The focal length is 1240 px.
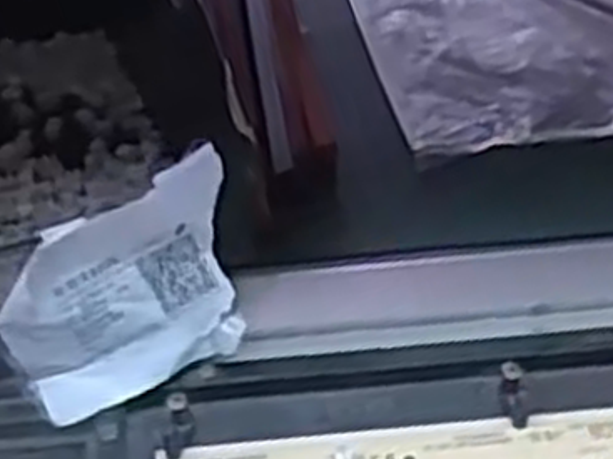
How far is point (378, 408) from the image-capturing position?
45.9 centimetres

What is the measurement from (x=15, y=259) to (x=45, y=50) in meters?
0.20

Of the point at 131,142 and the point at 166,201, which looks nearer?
the point at 166,201

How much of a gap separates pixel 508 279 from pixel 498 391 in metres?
0.06

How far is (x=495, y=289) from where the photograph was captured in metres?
0.49

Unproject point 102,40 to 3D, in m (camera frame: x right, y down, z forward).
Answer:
(-0.099, -0.091, 0.604)

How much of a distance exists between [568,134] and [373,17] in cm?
13.6

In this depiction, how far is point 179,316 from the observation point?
0.45m

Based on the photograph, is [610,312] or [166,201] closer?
[166,201]

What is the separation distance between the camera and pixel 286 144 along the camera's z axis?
21.43 inches

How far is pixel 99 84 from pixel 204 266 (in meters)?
0.18

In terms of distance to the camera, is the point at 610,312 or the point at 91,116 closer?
the point at 610,312

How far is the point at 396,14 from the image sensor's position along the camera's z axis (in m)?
0.66

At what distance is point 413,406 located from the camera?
458mm

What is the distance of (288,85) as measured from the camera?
1.892 feet

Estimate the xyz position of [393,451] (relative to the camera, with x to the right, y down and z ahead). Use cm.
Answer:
(3.1, 7.9, 44.0)

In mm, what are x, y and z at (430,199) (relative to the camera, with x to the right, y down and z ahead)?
(54, -13, 545)

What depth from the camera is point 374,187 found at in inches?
21.52

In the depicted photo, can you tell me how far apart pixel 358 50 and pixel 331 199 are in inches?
4.85

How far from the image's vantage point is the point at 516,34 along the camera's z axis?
630 mm

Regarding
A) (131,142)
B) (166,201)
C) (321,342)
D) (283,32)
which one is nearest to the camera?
(166,201)

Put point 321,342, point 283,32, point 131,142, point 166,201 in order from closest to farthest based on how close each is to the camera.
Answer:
point 166,201, point 321,342, point 131,142, point 283,32

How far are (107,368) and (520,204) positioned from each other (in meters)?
0.20
